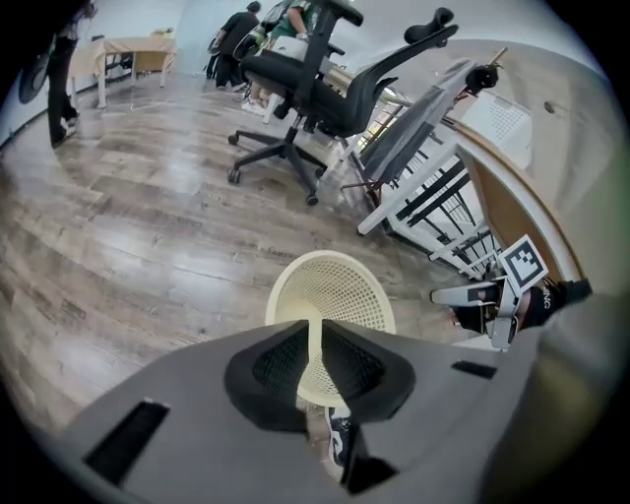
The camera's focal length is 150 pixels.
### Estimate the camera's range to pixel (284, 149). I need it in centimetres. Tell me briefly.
The depth of pixel (284, 149) is 70.6 cm.

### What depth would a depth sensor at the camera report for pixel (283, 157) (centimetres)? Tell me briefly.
Looking through the camera, pixel (283, 157) is about 77.3 cm away.

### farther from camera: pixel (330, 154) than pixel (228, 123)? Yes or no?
yes

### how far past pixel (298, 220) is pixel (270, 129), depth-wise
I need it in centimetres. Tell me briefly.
From the viewpoint, pixel (270, 129) is farther than pixel (298, 220) by approximately 43.9 cm.

